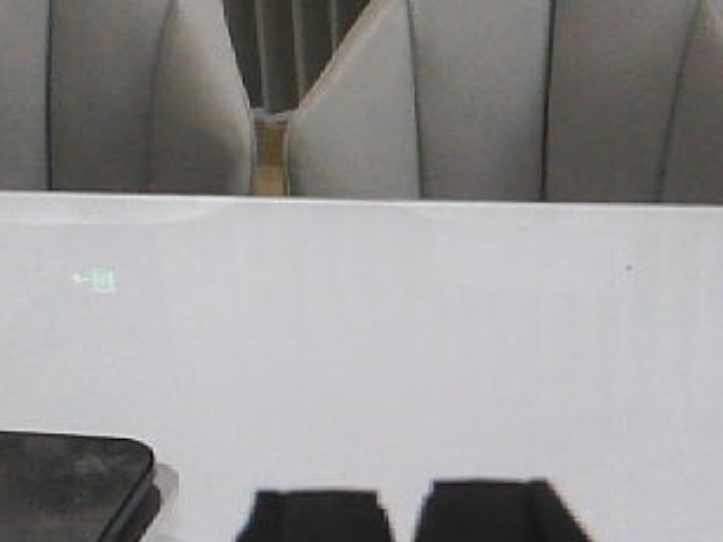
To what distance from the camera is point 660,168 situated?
110.1 centimetres

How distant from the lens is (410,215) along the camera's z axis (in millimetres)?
865

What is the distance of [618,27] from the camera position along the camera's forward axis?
111.9cm

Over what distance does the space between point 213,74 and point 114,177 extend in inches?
6.71

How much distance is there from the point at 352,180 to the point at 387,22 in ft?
0.534

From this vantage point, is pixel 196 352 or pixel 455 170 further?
pixel 455 170

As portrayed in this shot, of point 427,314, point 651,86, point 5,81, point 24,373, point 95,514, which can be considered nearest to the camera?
point 95,514

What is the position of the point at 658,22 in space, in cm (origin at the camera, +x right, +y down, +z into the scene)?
(28.2, -23.6, 109.9)

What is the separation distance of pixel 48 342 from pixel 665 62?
2.207 ft

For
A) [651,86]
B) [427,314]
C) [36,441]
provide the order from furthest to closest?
[651,86] > [427,314] > [36,441]

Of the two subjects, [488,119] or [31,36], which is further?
[31,36]

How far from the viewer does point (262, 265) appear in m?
0.781

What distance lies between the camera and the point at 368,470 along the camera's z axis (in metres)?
0.529

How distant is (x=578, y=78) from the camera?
3.742ft

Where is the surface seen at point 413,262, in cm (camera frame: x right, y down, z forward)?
(3.5, -0.6, 77.5)

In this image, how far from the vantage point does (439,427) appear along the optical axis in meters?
0.561

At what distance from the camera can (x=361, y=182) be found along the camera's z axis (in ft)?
3.726

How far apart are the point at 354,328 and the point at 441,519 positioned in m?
0.558

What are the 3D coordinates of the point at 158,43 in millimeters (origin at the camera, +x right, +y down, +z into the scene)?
(-207, -232, 1184)

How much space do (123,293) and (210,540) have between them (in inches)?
11.54

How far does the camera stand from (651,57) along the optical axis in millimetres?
1101

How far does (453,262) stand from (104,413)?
27.5 centimetres
